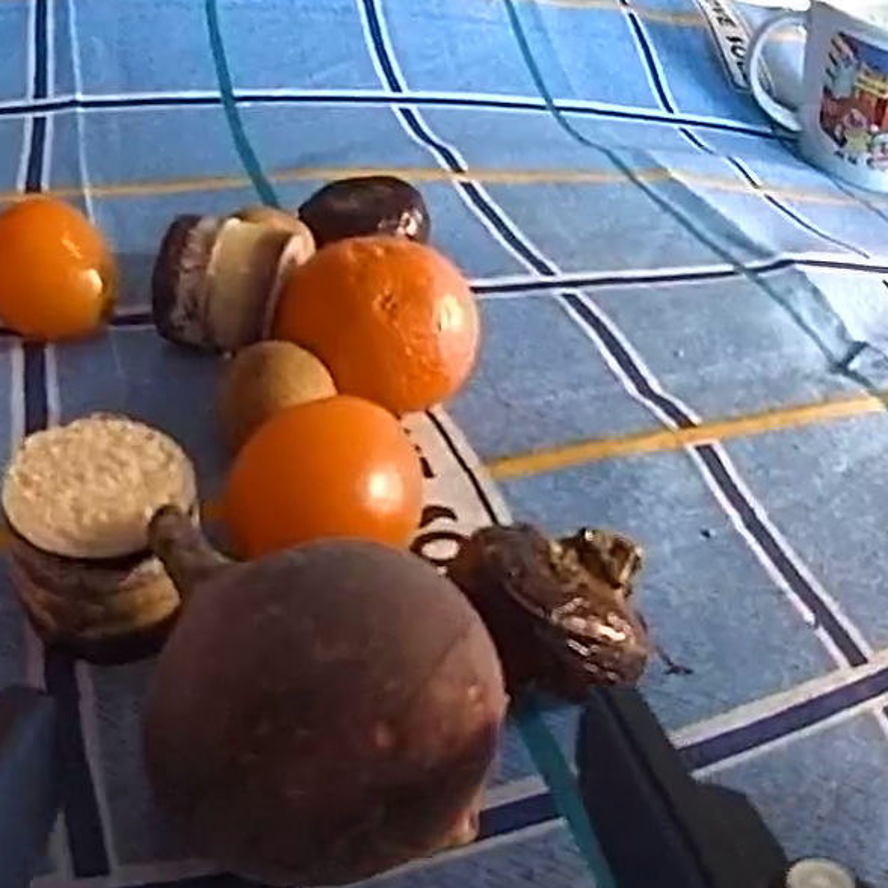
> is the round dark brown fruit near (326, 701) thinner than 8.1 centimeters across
Yes
